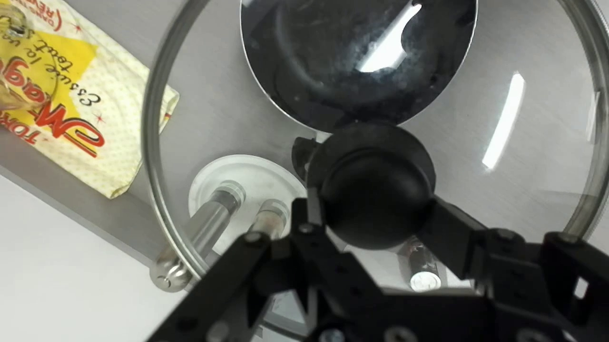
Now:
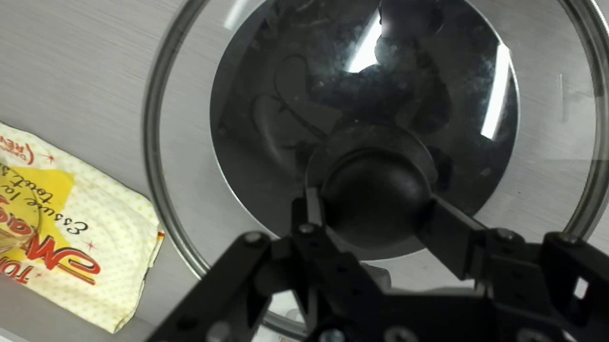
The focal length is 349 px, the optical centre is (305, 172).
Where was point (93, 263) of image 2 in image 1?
[98, 136]
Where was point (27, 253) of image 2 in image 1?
[36, 119]
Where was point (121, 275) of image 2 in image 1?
[123, 150]
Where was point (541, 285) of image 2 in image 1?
on the gripper
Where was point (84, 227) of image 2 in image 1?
[97, 99]
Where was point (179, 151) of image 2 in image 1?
[197, 41]
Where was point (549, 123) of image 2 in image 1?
[502, 61]
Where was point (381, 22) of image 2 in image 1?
out of view
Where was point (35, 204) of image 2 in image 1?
[53, 71]
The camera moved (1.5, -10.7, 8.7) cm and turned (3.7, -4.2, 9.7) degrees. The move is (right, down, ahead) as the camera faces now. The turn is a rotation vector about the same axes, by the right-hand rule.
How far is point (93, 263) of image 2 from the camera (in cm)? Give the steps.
In image 1: (98, 136)
Lens distortion: small
Without the rotation = (98, 136) rotated by (-3.7, 4.2, -9.7) degrees = (130, 191)
Disparity in y = 191 − 263 = -72 px
Pixels from centre = 191 − 172 = 19 px
Depth = (focal length × move down − pixels from centre × move ahead) ÷ disparity = (349 × (-10.7) − 19 × 8.7) ÷ (-72) = (-3734.3 − 165.3) ÷ (-72) = -3899.6 ÷ (-72) = 54.2 cm
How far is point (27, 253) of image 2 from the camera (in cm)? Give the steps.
In image 1: (36, 119)
Lens distortion: small
Without the rotation = (36, 119) rotated by (-3.7, 4.2, -9.7) degrees = (73, 185)
Disparity in y = 185 − 253 = -68 px
Pixels from centre = 185 − 172 = 13 px
Depth = (focal length × move down − pixels from centre × move ahead) ÷ disparity = (349 × (-10.7) − 13 × 8.7) ÷ (-68) = (-3734.3 − 113.1) ÷ (-68) = -3847.4 ÷ (-68) = 56.6 cm
